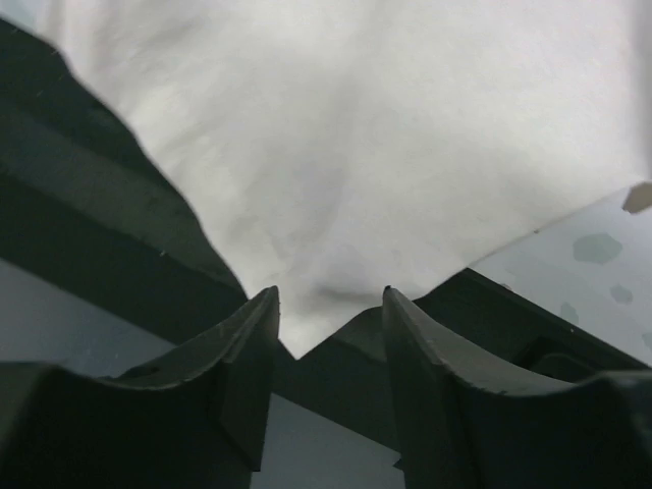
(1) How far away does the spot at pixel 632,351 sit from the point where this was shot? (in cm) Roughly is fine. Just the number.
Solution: 19
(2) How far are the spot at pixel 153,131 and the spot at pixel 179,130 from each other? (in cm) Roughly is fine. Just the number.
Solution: 1
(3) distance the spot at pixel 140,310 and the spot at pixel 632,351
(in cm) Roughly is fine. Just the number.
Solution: 24
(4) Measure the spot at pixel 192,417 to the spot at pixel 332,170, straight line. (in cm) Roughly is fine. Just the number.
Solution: 13
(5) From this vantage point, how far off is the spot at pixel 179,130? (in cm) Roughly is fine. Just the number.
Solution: 17
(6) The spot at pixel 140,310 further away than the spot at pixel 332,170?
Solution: Yep
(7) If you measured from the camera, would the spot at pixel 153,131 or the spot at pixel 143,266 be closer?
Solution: spot at pixel 153,131
